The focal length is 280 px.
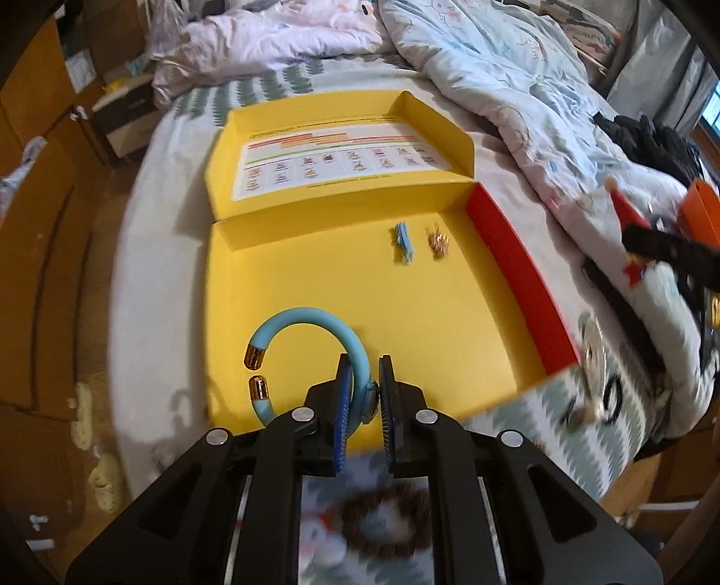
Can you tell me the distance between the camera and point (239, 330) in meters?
0.27

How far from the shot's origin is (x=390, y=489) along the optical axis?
215mm

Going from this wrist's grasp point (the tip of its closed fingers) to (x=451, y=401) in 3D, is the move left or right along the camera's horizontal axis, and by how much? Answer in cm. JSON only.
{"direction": "right", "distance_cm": 8.4}

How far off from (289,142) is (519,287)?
378mm

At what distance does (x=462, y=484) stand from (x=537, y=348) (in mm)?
276

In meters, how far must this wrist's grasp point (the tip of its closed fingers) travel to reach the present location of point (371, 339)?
0.14

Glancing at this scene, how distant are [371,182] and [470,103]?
37.5 centimetres

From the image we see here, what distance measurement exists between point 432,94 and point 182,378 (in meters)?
0.72

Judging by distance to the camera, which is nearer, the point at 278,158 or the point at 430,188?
the point at 430,188

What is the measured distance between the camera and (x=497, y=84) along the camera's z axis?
46.9cm

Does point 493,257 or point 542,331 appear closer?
point 542,331

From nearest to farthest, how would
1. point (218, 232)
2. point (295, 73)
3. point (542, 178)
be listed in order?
1. point (218, 232)
2. point (542, 178)
3. point (295, 73)

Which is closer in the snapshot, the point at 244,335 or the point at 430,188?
the point at 244,335

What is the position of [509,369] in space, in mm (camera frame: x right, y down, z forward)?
(153, 79, 252)

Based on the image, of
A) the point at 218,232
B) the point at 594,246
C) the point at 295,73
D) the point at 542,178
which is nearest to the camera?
the point at 218,232

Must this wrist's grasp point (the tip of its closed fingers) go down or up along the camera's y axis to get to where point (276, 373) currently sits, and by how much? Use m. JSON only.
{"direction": "down", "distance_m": 0.042}

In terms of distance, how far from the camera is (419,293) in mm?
290

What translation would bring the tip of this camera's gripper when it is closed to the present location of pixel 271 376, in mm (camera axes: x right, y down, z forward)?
(-86, 45, 117)

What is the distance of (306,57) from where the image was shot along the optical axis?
0.54 meters

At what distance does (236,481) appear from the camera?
2.25 inches

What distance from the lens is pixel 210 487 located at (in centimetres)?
4.5

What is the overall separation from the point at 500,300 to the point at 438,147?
24.0 centimetres

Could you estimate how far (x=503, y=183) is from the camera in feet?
1.28

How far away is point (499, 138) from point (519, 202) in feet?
0.59

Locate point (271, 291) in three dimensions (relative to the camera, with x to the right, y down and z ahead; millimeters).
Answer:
(-98, -2, 290)

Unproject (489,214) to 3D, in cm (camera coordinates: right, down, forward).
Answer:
(15.8, -9.7, 30.8)

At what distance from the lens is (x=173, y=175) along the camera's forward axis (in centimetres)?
35.8
